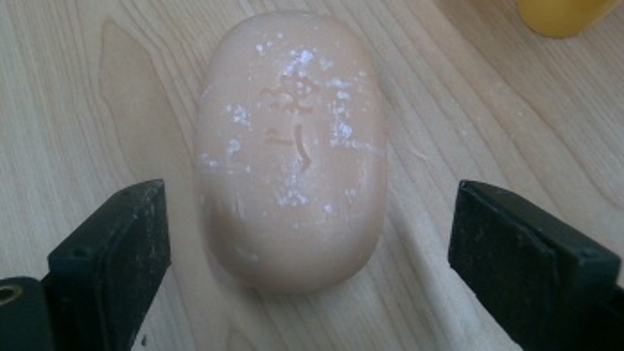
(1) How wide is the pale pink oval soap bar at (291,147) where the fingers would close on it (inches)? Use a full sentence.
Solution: Side to side, the width of the pale pink oval soap bar at (291,147) is about 2.2 in.
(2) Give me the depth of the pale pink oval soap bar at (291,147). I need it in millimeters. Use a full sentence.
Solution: Relative to the camera, the pale pink oval soap bar at (291,147) sits at a depth of 107 mm.
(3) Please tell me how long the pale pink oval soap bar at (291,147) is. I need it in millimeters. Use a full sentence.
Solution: The object referred to as the pale pink oval soap bar at (291,147) is roughly 87 mm long.
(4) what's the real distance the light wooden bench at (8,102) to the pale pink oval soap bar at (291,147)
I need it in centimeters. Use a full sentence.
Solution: The direct distance between the light wooden bench at (8,102) and the pale pink oval soap bar at (291,147) works out to 11.7 cm.
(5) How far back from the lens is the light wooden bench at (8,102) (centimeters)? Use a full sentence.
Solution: The light wooden bench at (8,102) has a depth from the camera of 14.9 cm.
